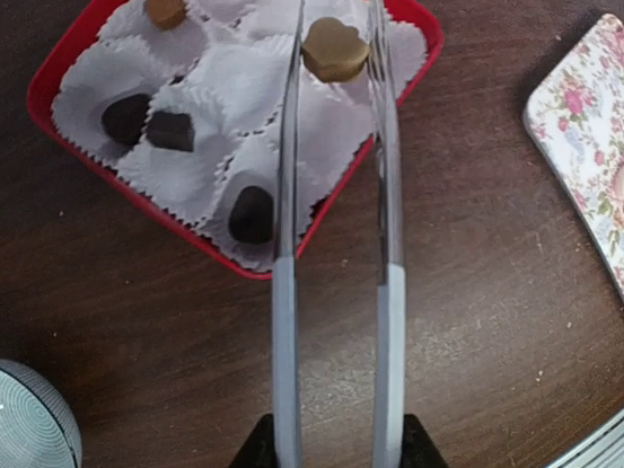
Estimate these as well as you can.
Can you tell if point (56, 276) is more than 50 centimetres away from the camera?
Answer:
no
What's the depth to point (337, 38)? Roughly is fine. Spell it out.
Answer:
eleven centimetres
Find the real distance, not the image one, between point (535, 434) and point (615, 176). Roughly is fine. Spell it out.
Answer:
twenty-six centimetres
